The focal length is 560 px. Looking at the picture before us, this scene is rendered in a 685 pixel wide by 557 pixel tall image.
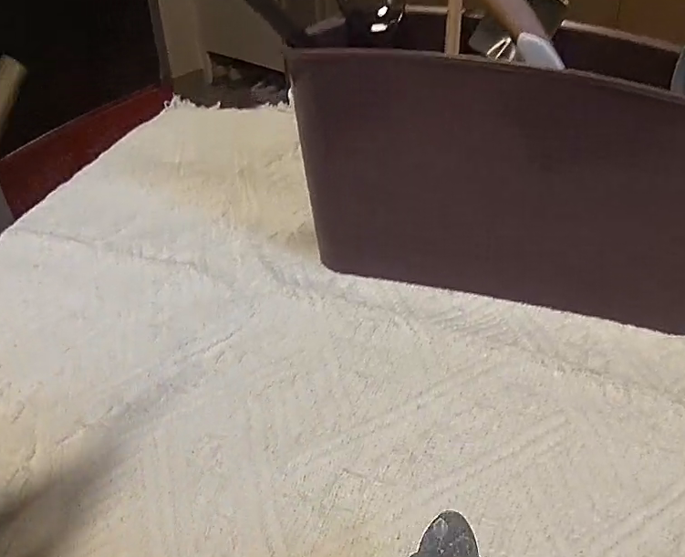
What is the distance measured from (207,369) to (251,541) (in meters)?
0.079

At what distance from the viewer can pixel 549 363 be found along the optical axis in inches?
7.97

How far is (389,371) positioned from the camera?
0.209 metres

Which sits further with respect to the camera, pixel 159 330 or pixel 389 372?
pixel 159 330

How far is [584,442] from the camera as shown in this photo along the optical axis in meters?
0.175

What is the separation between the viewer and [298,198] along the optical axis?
31.4 cm

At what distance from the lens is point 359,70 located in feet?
0.631

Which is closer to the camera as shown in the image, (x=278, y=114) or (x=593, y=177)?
(x=593, y=177)

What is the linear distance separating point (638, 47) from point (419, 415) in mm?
188

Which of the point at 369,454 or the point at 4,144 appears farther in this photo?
the point at 4,144

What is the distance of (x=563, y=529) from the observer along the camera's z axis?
150mm

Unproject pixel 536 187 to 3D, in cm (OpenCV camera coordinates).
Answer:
(6.9, -3.6, 19.7)

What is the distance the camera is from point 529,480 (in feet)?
0.543

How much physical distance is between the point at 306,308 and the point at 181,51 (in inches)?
90.04

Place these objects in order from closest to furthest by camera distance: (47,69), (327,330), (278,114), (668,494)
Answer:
(668,494)
(327,330)
(278,114)
(47,69)

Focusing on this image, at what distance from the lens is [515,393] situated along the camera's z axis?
194 mm

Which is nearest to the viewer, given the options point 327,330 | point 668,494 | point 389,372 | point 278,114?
point 668,494

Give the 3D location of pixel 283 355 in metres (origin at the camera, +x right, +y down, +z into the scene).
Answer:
(-0.024, 0.030, 0.222)

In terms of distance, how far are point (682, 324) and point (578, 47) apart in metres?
0.132

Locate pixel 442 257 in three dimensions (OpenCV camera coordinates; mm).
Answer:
(41, -9, 233)

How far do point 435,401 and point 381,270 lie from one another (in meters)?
0.074

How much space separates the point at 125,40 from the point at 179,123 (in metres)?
2.032

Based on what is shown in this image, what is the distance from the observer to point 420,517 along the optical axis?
160 mm
